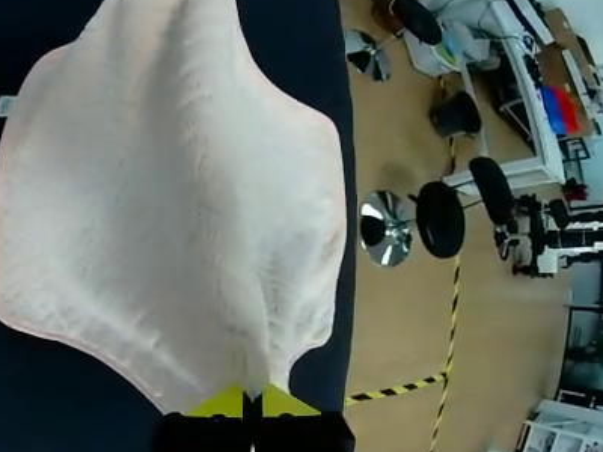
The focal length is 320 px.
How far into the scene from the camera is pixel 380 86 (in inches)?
67.34

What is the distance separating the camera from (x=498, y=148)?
7.926ft

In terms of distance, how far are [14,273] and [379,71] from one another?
1.93m

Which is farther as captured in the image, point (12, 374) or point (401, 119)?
point (401, 119)

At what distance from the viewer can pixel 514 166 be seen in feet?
4.54

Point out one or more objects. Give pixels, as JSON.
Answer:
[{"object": "towel", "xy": [166, 174]}]

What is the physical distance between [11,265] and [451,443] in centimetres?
253.3

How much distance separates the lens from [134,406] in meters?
0.28

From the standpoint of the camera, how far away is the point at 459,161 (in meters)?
1.99

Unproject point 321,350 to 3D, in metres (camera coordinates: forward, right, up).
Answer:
(0.410, 0.031, -0.168)

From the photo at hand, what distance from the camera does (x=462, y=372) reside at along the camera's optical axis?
1.78 meters

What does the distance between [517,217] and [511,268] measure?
52.7 centimetres

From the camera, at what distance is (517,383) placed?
229.2cm

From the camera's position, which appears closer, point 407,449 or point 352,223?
point 352,223

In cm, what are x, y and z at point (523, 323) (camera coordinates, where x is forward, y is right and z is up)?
(237.0, 215.1, -79.6)

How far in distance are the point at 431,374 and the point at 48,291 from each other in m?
1.91

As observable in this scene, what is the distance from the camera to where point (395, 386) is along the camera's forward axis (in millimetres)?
1473

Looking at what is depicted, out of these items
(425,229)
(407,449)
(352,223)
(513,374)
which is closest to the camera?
(352,223)
